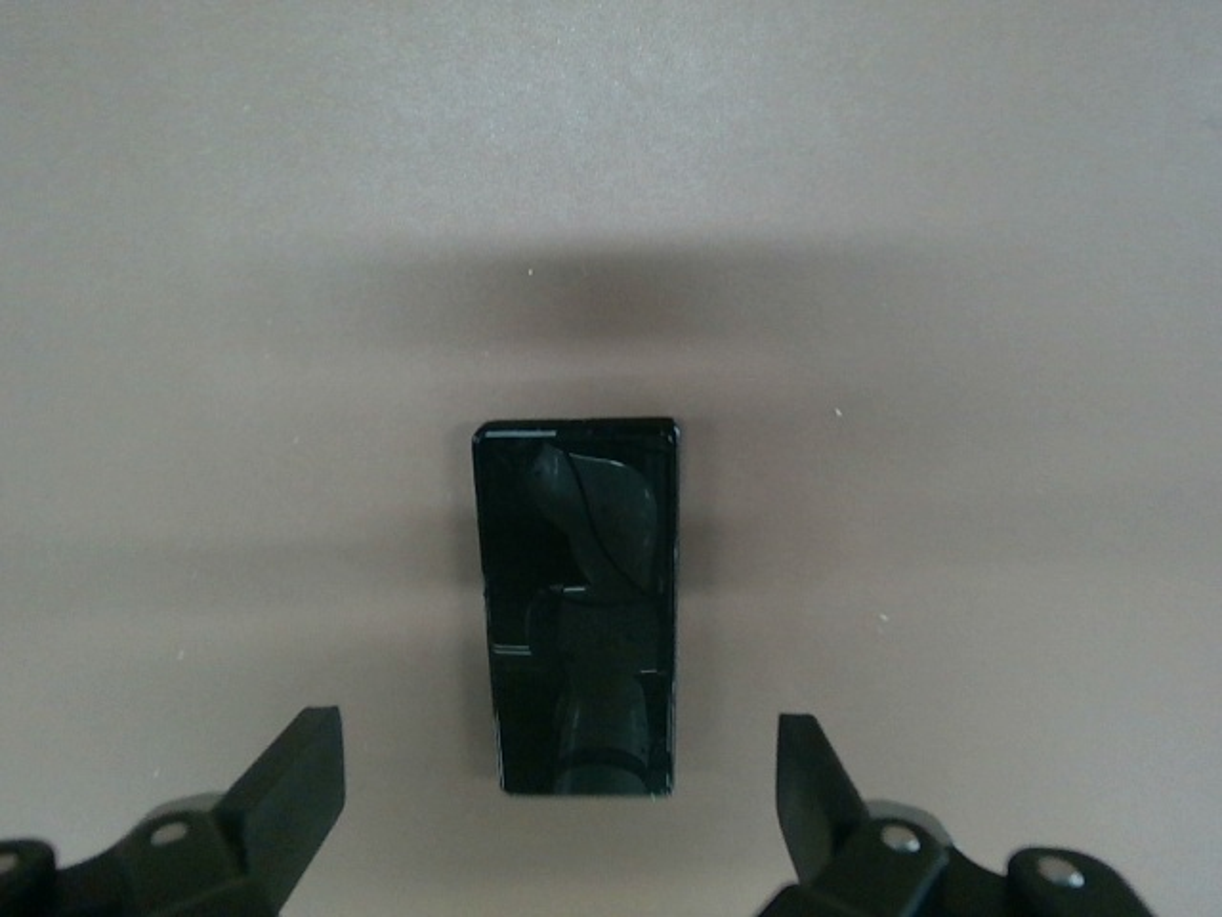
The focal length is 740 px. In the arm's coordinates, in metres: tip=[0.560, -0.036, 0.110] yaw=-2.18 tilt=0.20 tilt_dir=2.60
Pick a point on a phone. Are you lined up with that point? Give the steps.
Phone: at (579, 604)
Where the gripper would land: (577, 540)
Offset right in the image: about 0.000 m
Offset up in the image: about -0.026 m
Image right, in the arm's axes = (cos(yaw), sin(yaw)) = (cos(-2.18), sin(-2.18)) = (-0.572, -0.820)
Image up, in the arm's axes = (-sin(yaw), cos(yaw)) = (0.820, -0.572)
Move = offset right * image right + offset up * image up = 0.000 * (-0.572, -0.820) + (-0.026) * (0.820, -0.572) = (-0.021, 0.015) m
Goal = tip + move = (0.560, -0.036) + (-0.021, 0.015) = (0.539, -0.021) m
Length of the move = sqrt((-0.021)^2 + 0.015^2) = 0.026 m
Lined up (within 0.02 m)? 0.026 >= 0.02, so no
